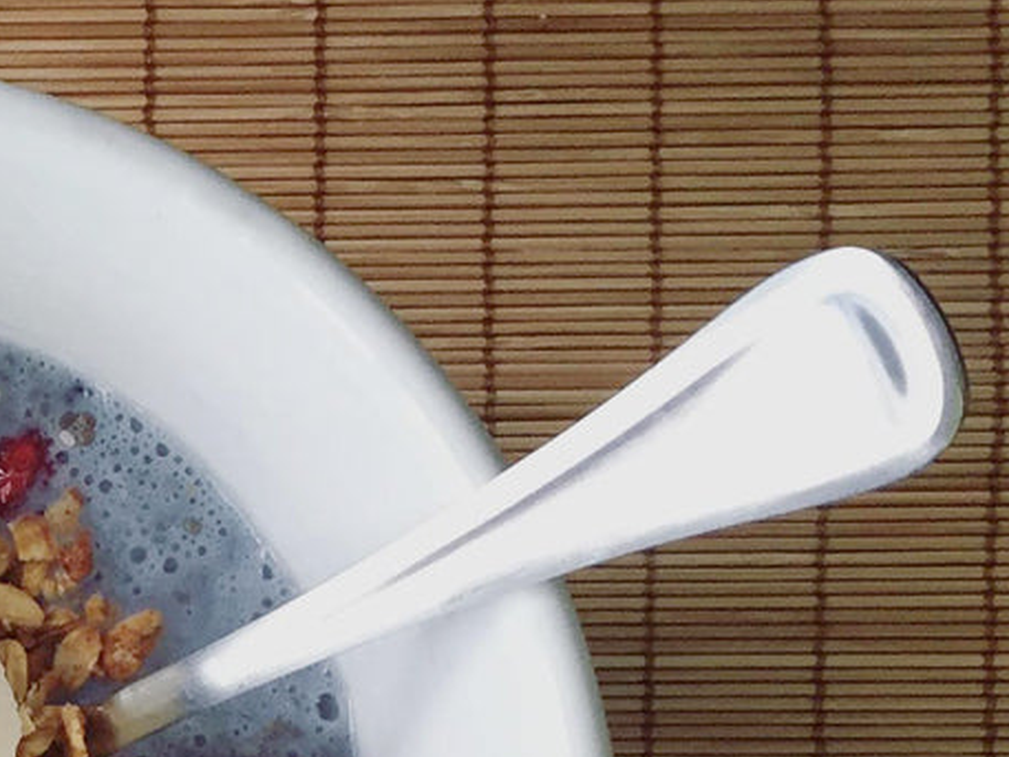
Input: what depth is the metal spoon @ (641, 471) at
(Unit: inches) A rough figure will do.
Output: It's about 13 inches away.
